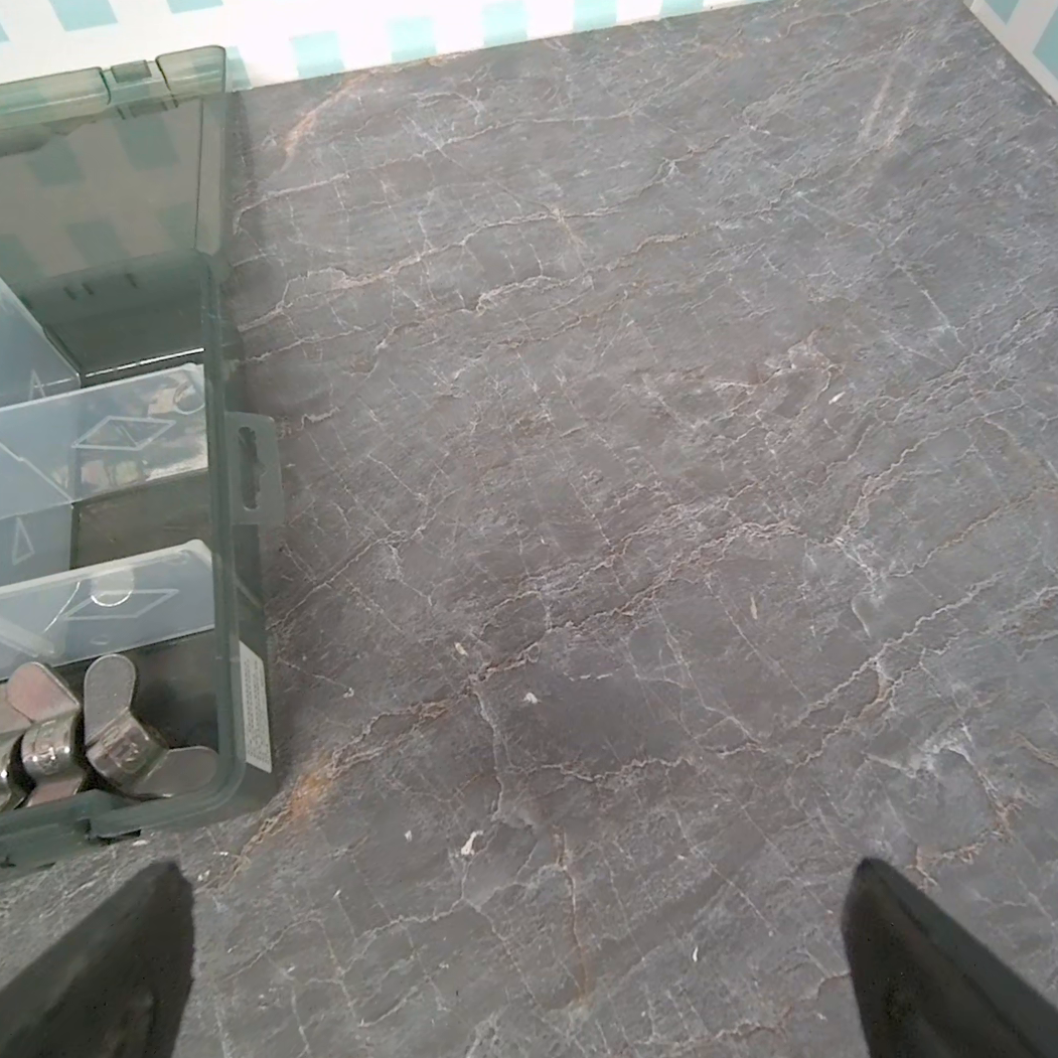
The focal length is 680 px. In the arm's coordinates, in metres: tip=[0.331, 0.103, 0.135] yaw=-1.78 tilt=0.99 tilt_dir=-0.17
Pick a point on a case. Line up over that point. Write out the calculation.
Case: at (239, 657)
Where the gripper would land: (534, 924)
Error right in the picture ≈ -0.084 m
Error up in the picture ≈ 0.063 m
Picture right, in the arm's axes = (cos(yaw), sin(yaw)) = (cos(-1.78), sin(-1.78)) = (-0.208, -0.978)
Picture up, in the arm's axes = (-sin(yaw), cos(yaw)) = (0.978, -0.208)
Move = error right * picture right + error up * picture up = -0.084 * (-0.208, -0.978) + 0.063 * (0.978, -0.208) = (0.079, 0.069) m
New position = tip + move = (0.331, 0.103) + (0.079, 0.069) = (0.410, 0.172) m
Length of the move = sqrt(0.079^2 + 0.069^2) = 0.105 m
Lined up already (within 0.02 m)? 0.105 >= 0.02, so no
